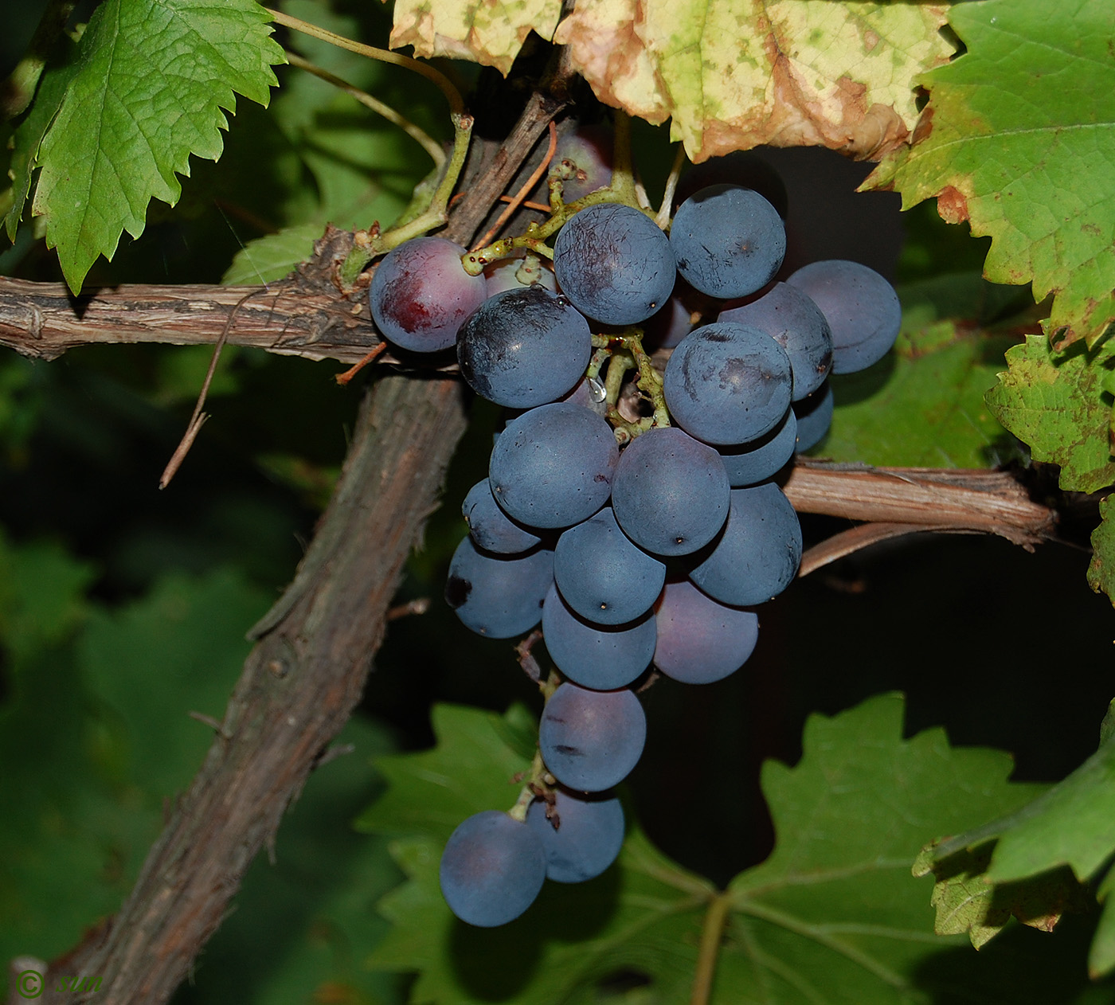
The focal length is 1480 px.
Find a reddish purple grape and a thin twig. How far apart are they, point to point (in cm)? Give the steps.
Reddish purple grape: pixel (424, 295), depth ~ 20.9 cm
Thin twig: pixel (201, 403), depth ~ 22.0 cm
Gap in the image plane ~ 3.7 cm
Depth gap = 22.0 - 20.9 = 1.1 cm
Total distance = sqrt(gap in the image plane**2 + depth gap**2) = sqrt(3.7**2 + 1.1**2) = 3.9 cm
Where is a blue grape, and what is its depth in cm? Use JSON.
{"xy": [524, 347], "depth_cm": 19.8}
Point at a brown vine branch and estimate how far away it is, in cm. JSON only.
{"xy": [922, 498], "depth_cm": 22.9}
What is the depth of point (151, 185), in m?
0.212
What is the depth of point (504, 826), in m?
0.228
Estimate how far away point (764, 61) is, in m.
0.203
